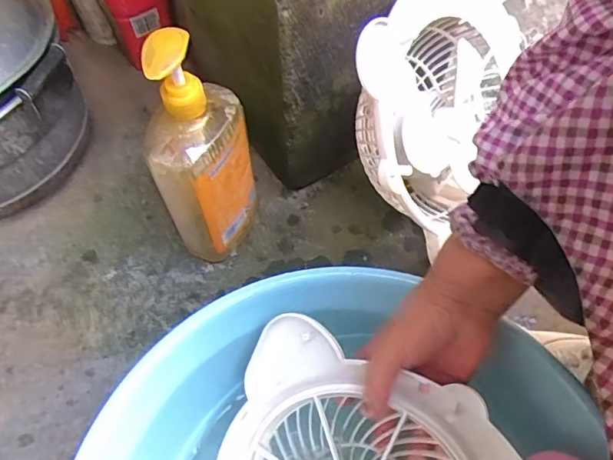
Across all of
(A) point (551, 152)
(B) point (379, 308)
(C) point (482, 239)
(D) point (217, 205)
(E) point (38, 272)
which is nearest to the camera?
(A) point (551, 152)

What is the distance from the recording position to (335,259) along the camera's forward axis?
597mm

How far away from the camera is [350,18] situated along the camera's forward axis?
0.472 metres

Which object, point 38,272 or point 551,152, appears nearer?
point 551,152

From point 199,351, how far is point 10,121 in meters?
0.315

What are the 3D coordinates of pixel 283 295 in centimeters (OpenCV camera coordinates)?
(-2.0, 5.6, 42.5)

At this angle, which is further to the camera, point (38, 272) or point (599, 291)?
point (38, 272)

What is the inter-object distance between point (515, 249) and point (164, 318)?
389mm

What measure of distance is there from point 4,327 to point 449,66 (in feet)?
1.951

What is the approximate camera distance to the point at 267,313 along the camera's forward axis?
1.402 feet

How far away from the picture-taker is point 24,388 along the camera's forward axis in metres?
0.527

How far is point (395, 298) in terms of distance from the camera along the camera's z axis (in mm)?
437

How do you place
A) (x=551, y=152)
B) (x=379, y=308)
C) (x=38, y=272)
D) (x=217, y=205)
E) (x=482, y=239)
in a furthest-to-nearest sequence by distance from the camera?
(x=38, y=272)
(x=217, y=205)
(x=379, y=308)
(x=482, y=239)
(x=551, y=152)

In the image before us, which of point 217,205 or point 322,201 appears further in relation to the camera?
point 322,201

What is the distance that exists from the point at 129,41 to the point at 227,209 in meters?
0.381

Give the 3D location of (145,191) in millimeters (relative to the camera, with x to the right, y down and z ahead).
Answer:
(-212, -50, 657)

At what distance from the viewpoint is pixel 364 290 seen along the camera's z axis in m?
0.433

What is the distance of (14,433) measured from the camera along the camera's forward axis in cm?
50.0

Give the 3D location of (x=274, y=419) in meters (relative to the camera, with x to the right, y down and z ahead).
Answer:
(-0.026, 0.157, 0.415)

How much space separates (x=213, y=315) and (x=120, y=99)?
45.3 centimetres

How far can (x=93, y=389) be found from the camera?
0.522 metres

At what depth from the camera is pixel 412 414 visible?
370mm

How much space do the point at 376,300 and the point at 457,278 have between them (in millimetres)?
110
